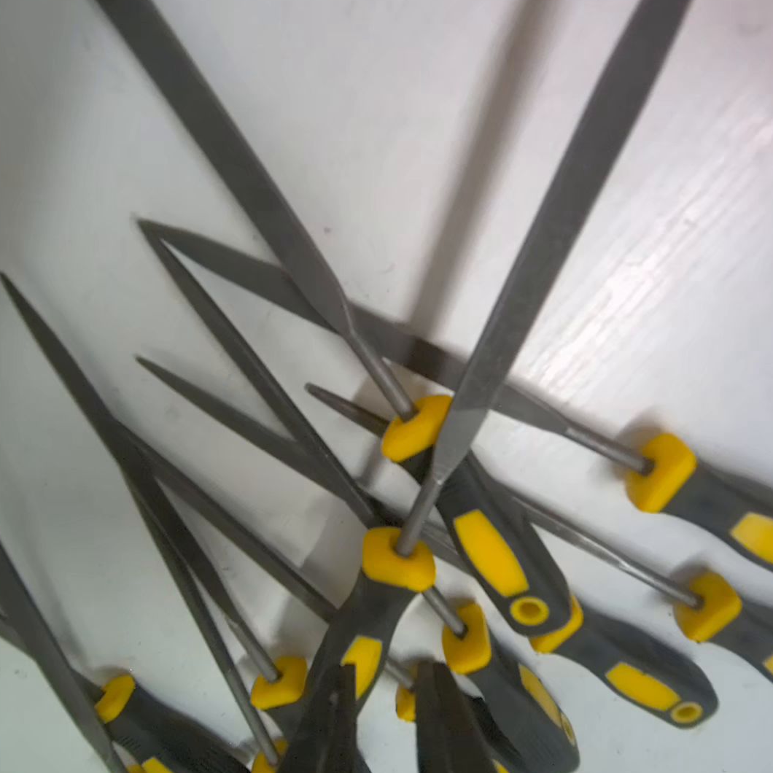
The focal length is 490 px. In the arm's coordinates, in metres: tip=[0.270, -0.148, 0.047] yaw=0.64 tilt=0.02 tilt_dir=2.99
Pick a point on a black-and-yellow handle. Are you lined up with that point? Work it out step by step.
Black-and-yellow handle: at (769, 526)
Spot straight below the gripper: (391, 601)
Error right in the picture ≈ 0.085 m
Error up in the picture ≈ 0.017 m
Picture right, in the arm's axes = (cos(yaw), sin(yaw)) = (cos(0.64), sin(0.64)) = (0.802, 0.597)
Picture up, in the arm's axes = (-sin(yaw), cos(yaw)) = (-0.597, 0.802)
Move = error right × picture right + error up × picture up = 0.085 × (0.802, 0.597) + 0.017 × (-0.597, 0.802) = (0.058, 0.064) m
New position = tip + move = (0.270, -0.148) + (0.058, 0.064) = (0.328, -0.084) m
Length of the move = √(0.058² + 0.064²) = 0.086 m
Lined up (within 0.02 m)? 0.086 ≥ 0.02, so no
